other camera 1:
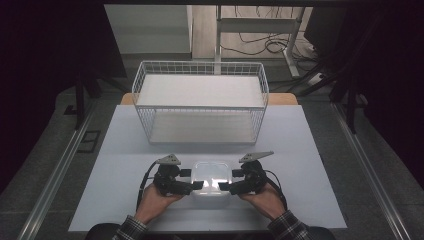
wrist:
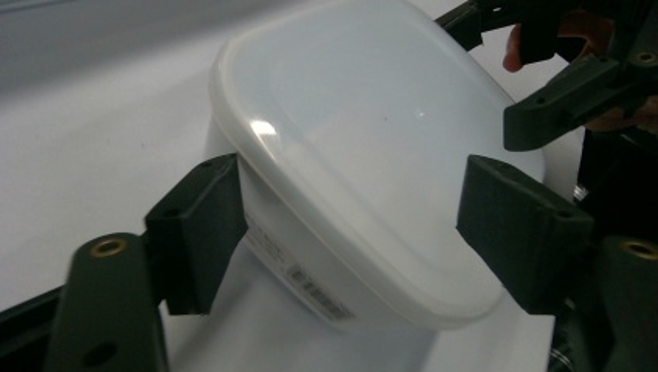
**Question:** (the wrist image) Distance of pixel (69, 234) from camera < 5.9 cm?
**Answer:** No

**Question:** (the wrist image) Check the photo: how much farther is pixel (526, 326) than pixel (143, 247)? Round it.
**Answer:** About 11 cm

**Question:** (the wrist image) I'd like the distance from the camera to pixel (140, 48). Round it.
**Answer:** About 17 cm

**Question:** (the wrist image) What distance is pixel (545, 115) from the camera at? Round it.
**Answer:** About 13 cm

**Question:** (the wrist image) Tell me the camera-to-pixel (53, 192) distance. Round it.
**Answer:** About 12 cm

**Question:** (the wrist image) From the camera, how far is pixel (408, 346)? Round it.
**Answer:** About 15 cm

